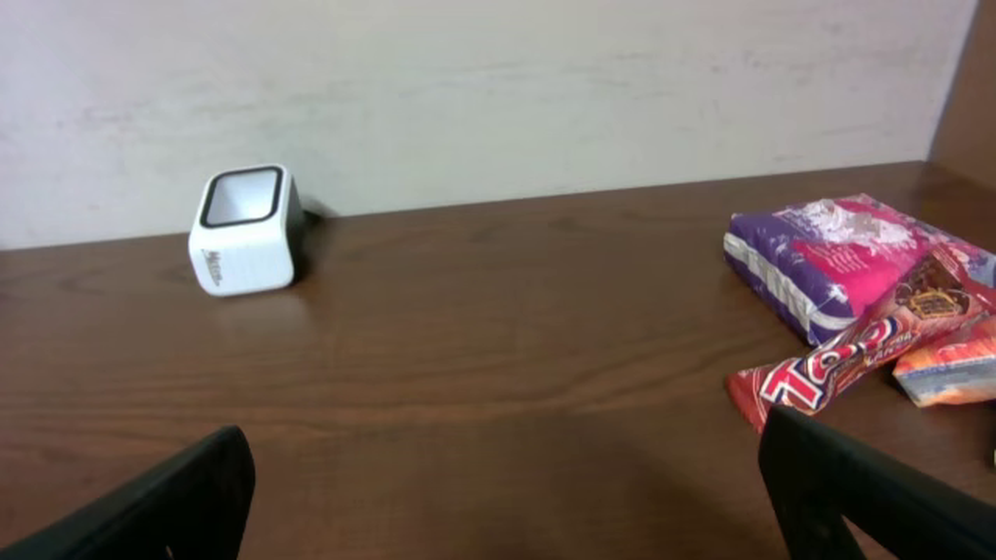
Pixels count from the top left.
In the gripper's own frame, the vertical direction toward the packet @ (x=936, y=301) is down.
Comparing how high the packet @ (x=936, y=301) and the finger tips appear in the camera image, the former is higher.
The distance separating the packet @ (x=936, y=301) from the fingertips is 13.1 inches.
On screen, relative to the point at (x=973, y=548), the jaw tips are higher.
